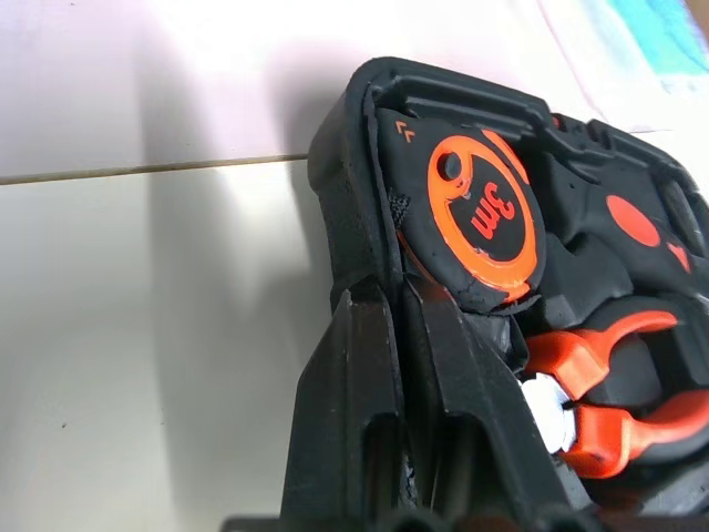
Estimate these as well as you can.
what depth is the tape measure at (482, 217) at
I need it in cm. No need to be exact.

11

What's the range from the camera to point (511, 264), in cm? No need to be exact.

11

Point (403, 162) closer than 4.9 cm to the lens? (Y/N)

N.

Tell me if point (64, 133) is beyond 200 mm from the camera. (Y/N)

N.

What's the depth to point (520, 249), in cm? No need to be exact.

12

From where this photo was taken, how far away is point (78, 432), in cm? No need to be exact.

8

